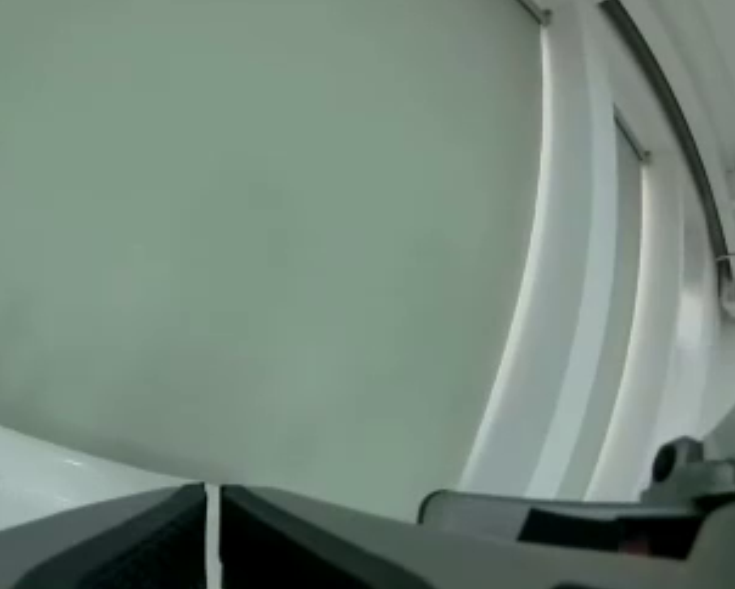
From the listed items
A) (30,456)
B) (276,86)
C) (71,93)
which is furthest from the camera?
(276,86)

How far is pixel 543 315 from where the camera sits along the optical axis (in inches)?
44.56

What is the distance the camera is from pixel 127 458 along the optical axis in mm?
517

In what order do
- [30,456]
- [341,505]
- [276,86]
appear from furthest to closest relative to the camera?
1. [341,505]
2. [276,86]
3. [30,456]

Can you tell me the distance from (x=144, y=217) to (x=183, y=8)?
458 mm

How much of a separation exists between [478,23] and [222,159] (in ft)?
3.443

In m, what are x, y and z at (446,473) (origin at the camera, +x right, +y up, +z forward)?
(0.242, -0.483, 1.021)

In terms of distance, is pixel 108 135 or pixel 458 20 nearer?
pixel 108 135

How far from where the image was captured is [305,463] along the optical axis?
0.741m

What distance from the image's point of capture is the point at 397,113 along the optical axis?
2.912 feet

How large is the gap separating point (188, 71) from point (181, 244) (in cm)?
34.4

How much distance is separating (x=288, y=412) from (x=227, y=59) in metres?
0.724

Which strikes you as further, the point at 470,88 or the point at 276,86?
the point at 470,88

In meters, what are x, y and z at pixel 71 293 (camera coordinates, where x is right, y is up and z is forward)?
(-0.466, 0.005, 0.461)

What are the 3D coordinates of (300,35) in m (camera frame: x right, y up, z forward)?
(-0.104, 0.577, 0.733)

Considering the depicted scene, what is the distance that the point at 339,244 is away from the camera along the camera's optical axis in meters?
0.777

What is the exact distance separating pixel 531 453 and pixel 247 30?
1.219m

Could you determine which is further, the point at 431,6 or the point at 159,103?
the point at 431,6

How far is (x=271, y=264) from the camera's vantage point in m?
0.684

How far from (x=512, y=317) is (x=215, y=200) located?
0.913 meters

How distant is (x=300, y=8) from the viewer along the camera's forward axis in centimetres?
73.6

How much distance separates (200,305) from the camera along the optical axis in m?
0.600

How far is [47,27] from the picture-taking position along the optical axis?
0.412 meters
